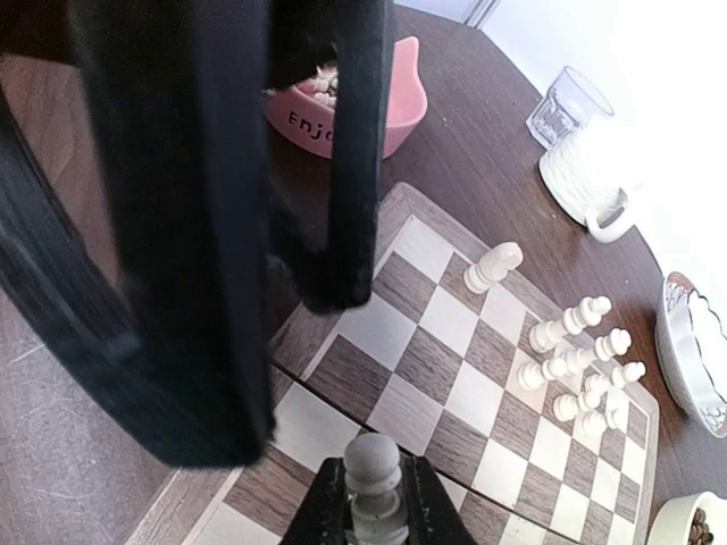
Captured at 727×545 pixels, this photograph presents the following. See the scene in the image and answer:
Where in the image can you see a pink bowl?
[398,109]

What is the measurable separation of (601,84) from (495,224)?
393 mm

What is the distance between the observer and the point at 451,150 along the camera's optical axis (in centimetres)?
32.7

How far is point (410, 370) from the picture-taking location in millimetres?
175

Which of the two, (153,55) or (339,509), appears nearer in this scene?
(153,55)

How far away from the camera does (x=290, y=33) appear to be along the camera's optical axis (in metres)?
0.08

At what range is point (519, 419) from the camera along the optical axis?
0.19 meters

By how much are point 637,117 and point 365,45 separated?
55.8cm

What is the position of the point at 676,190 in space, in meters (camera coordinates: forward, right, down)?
(0.411, 0.428, -0.111)

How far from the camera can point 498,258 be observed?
0.640 ft

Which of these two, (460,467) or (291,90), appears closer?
(460,467)

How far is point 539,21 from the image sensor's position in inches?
20.64

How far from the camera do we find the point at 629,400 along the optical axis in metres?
0.24

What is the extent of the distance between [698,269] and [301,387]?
547 mm

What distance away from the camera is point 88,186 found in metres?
0.17

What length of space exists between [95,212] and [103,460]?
0.12 m

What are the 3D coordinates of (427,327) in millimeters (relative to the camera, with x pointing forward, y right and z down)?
(191, 29, 29)

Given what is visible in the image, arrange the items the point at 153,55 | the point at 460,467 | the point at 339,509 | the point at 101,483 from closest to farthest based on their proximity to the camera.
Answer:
1. the point at 153,55
2. the point at 339,509
3. the point at 101,483
4. the point at 460,467
